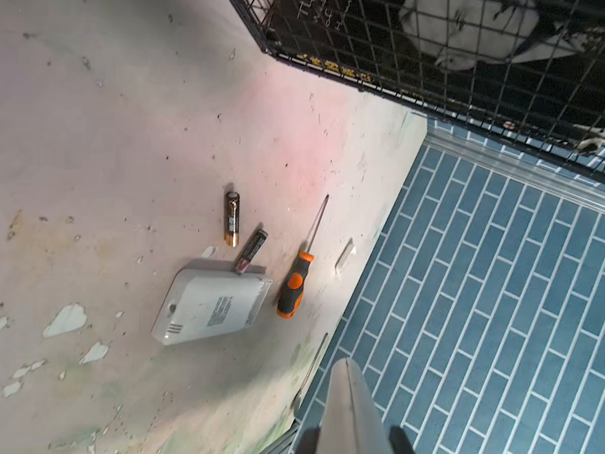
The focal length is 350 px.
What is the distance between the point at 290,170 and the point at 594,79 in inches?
9.76

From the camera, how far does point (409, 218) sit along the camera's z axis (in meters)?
0.833

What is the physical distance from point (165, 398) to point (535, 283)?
28.83 inches

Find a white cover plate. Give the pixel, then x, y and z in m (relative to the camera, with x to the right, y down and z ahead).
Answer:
(212,310), at (-0.071, 0.064, 0.296)

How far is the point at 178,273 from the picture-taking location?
271 millimetres

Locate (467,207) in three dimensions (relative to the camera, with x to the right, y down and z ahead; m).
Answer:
(0.397, -0.041, 0.788)

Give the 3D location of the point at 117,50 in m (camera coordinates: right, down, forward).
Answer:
(-0.084, -0.077, 0.180)

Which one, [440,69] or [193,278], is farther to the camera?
[193,278]

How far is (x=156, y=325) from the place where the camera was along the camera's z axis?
0.271 m

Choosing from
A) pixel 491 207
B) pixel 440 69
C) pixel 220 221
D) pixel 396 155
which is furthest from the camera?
pixel 491 207

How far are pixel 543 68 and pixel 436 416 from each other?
2.410ft

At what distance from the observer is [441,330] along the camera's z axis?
748 mm

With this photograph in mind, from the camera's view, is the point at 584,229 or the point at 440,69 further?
the point at 584,229

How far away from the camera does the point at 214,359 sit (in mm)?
367

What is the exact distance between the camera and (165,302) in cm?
27.0

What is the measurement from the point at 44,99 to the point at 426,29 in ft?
0.612

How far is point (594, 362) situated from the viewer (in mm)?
623

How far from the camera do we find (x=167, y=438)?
34.8 cm
